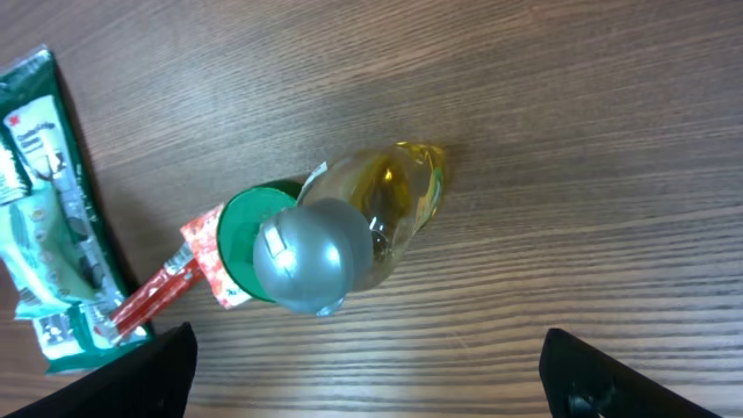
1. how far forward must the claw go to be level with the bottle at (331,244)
1.6 centimeters
